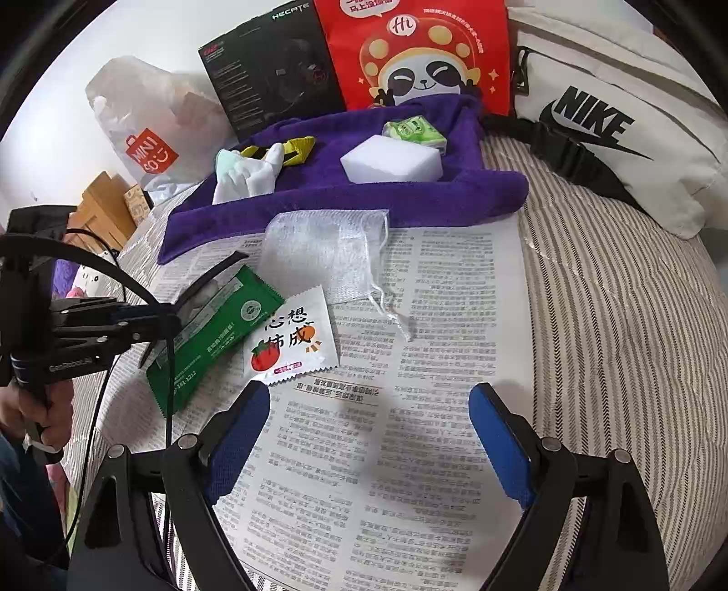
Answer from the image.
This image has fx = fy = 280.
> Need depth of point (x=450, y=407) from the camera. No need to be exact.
Around 13 cm.
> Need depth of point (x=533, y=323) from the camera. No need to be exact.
Around 14 cm.
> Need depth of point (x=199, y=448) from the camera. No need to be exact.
Around 6 cm.
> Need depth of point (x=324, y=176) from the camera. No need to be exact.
Around 28 cm.
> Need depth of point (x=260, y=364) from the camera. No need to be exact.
Around 16 cm.
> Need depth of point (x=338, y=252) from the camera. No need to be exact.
Around 20 cm.
